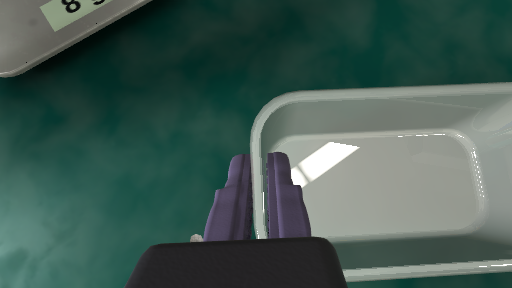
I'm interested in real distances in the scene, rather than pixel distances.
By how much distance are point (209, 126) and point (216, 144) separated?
1.5cm

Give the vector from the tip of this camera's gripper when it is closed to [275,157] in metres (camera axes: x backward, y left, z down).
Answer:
(0.012, -0.007, -0.006)

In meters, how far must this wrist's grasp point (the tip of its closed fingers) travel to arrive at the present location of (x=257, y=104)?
0.077

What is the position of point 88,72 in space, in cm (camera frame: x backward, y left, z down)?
(-23.3, 12.8, -5.5)

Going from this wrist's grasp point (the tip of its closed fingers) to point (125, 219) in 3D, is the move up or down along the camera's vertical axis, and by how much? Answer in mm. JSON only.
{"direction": "down", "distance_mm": 40}

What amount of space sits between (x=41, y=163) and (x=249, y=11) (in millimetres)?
194

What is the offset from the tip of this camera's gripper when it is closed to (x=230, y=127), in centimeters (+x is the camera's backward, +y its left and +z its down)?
(-5.9, 2.2, -2.5)

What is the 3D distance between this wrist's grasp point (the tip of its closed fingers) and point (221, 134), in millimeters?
67

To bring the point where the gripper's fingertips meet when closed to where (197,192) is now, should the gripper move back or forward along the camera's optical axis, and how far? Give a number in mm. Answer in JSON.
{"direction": "forward", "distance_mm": 49}

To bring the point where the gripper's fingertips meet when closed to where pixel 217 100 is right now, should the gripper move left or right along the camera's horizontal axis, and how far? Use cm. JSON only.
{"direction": "left", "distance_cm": 3.2}

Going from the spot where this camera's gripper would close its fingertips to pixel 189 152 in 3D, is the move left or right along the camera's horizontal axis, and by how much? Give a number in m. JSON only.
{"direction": "left", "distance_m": 0.051}

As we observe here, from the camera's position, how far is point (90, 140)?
223 mm

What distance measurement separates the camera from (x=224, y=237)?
0.327 feet

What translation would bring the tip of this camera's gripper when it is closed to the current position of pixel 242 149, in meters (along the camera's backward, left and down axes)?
(-0.056, 0.012, -0.009)

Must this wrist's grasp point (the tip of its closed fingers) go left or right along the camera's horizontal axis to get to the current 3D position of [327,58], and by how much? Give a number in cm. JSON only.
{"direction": "right", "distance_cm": 5.4}

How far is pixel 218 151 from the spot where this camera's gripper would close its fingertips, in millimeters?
63

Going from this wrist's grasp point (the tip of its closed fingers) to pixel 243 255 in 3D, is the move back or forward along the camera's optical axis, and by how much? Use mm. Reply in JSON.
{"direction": "back", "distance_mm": 123}

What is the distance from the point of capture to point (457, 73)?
24.1cm

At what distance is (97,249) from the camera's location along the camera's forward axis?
20.8 centimetres

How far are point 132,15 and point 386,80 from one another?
0.681 feet
